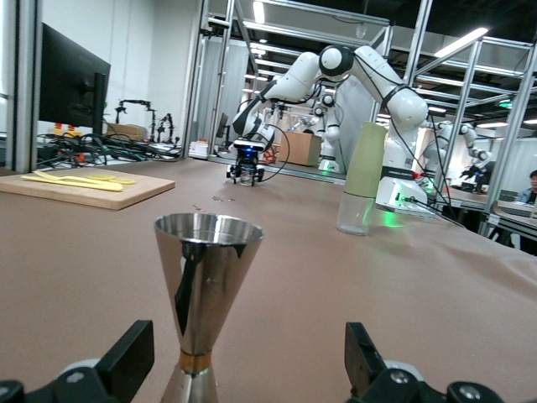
Measured from the fingertips in the gripper frame, the silver jigger lies 13 millimeters to the left, 50 millimeters up and 43 millimeters back.
